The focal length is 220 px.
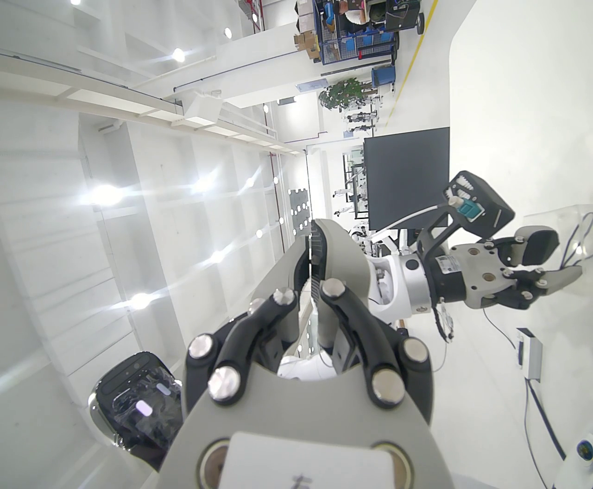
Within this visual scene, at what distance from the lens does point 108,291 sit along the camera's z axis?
9.861 ft

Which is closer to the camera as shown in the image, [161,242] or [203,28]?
[161,242]

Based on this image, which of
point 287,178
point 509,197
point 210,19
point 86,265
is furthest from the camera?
point 287,178

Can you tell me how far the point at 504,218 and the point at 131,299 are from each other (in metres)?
4.435

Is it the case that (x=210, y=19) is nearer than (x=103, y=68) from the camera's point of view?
No

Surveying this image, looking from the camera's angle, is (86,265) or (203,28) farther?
(203,28)

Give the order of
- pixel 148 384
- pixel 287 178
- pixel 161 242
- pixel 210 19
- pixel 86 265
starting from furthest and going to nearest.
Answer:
pixel 287 178
pixel 210 19
pixel 161 242
pixel 86 265
pixel 148 384

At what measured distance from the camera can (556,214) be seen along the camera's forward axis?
11.15 inches

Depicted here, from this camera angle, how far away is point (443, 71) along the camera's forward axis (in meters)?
2.400

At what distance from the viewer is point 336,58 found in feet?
13.618

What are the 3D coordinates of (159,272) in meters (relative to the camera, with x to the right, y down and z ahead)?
(-2.638, 0.632, 3.730)

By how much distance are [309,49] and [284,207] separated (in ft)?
13.513

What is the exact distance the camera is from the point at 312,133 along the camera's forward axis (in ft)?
21.061

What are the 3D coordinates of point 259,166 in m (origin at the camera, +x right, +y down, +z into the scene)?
(-1.410, -2.049, 6.323)

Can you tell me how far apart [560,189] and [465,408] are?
2754 mm

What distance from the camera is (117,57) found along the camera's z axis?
3.146 m

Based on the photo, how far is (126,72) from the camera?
11.045 feet

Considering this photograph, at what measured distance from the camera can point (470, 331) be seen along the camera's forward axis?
6.868 ft

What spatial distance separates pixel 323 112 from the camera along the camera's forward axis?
613.7cm

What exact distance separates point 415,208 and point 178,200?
13.775ft

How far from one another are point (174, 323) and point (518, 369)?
14.751ft

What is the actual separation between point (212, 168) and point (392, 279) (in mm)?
5475

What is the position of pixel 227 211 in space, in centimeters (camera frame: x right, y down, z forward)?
(-195.9, -60.9, 529.5)
